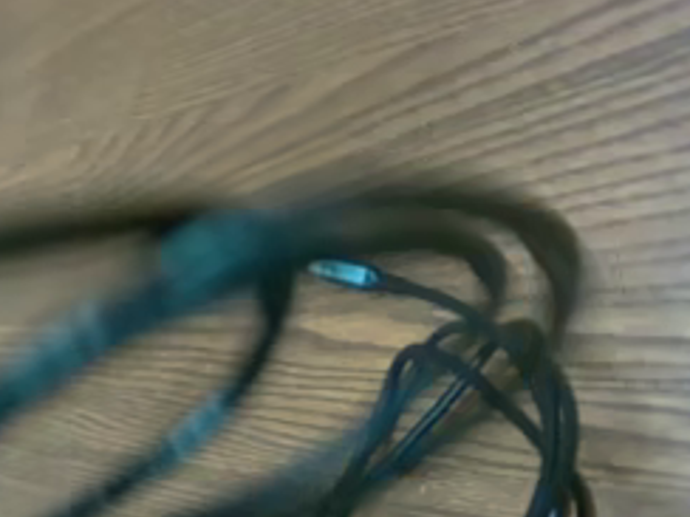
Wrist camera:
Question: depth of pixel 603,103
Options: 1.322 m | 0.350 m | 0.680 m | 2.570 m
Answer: 0.350 m

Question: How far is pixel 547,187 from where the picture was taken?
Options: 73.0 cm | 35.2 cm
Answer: 35.2 cm

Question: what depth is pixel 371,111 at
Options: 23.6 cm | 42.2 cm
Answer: 42.2 cm

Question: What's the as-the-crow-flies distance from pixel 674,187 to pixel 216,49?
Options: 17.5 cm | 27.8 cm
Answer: 27.8 cm

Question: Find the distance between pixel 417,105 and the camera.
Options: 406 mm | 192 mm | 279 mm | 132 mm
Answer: 406 mm

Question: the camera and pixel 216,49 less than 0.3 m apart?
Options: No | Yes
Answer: No

